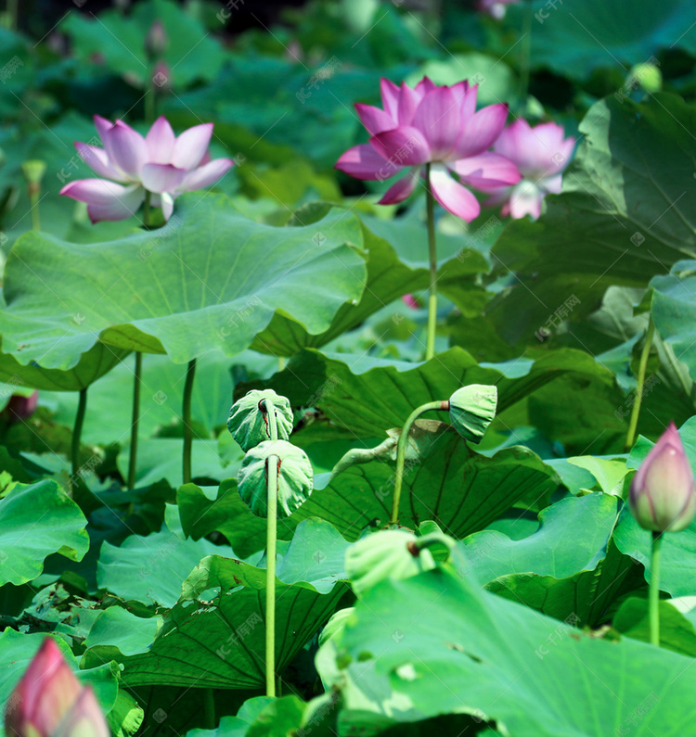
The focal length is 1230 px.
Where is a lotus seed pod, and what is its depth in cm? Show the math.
Position in the image: (385, 559)
Opposite edges: (345, 568), (429, 551)
Span in pixels = sqrt((429 - 345)^2 + (568 - 551)^2) = 86 px
Real span: about 7.5 cm
Distance = focal length * real span / span in pixels = 1230 * 7.5 / 86 = 107.3 cm
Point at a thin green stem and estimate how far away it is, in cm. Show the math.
Position in the image: (271, 575)
Opposite edges: (268, 694), (274, 455)
Span in pixels = sqrt((274 - 268)^2 + (694 - 455)^2) = 239 px
Real span: about 23.6 cm
Distance = focal length * real span / span in pixels = 1230 * 23.6 / 239 = 121.5 cm
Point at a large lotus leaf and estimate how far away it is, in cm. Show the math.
Position in the image: (418, 384)
Opposite edges: (235, 392), (611, 375)
Span in pixels = sqrt((611 - 235)^2 + (392 - 375)^2) = 376 px
Real span: about 52.8 cm
Distance = focal length * real span / span in pixels = 1230 * 52.8 / 376 = 172.7 cm
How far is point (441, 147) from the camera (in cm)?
183.3
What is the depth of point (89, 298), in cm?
187.0
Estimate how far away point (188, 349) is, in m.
1.628
